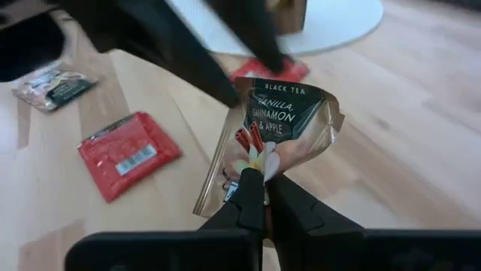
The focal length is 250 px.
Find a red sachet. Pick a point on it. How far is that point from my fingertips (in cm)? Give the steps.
Where the fingertips would meet: at (265, 178), depth ≈ 10.9 cm
Red sachet: at (131, 147), depth ≈ 20.0 cm
Forward = object depth - fingertip depth = 20.0 - 10.9 = 9.1 cm
Right of the fingertips ≈ -10.1 cm
Down from the fingertips ≈ -1.0 cm
Straight-line distance = √(forward² + right² + down²) = √(9.1² + (-10.1)² + (-1.0)²) = 13.6 cm
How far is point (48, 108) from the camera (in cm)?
24.7
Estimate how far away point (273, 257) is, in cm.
14.2
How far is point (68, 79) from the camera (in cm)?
27.8
